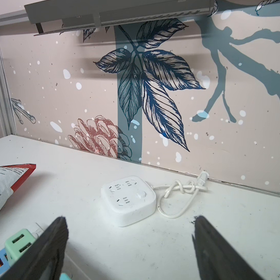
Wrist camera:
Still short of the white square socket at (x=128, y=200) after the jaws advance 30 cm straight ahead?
No

